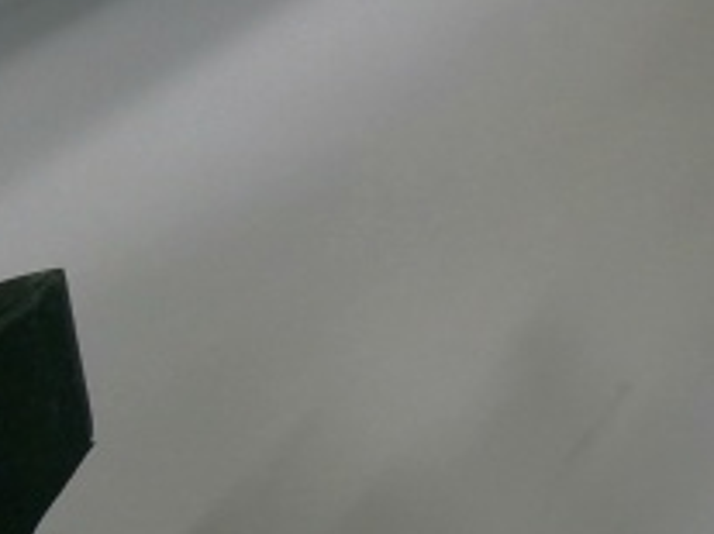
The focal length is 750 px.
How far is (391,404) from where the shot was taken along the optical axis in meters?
0.145

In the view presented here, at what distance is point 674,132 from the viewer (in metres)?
0.193

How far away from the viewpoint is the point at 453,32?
0.212 m

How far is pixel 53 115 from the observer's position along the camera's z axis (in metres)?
0.189

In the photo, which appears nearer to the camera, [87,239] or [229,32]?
[87,239]

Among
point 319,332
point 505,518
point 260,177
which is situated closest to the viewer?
point 505,518

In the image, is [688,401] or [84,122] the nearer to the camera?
[688,401]

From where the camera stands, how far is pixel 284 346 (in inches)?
6.00

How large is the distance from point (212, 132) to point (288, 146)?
0.063 ft

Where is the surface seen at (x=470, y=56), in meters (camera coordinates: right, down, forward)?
(0.031, -0.057, 0.206)

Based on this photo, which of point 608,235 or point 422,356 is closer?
point 422,356

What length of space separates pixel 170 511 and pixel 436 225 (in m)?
0.084

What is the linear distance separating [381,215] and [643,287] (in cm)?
6.1

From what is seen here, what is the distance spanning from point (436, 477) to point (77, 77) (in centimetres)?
13.6

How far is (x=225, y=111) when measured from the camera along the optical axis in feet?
0.627

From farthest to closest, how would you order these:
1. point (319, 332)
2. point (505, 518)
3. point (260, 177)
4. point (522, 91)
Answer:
point (522, 91), point (260, 177), point (319, 332), point (505, 518)

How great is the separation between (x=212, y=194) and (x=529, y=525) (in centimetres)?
10.0

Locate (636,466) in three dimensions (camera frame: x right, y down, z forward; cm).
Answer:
(5.3, 3.8, 13.9)

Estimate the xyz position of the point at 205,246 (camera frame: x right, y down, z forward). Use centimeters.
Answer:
(-3.3, -0.4, 16.7)

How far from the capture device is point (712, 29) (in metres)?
0.218

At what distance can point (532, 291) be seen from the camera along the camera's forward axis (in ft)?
0.532

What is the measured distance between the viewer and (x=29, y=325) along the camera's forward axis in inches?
3.17

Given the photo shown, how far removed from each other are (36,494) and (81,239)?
9.5 cm
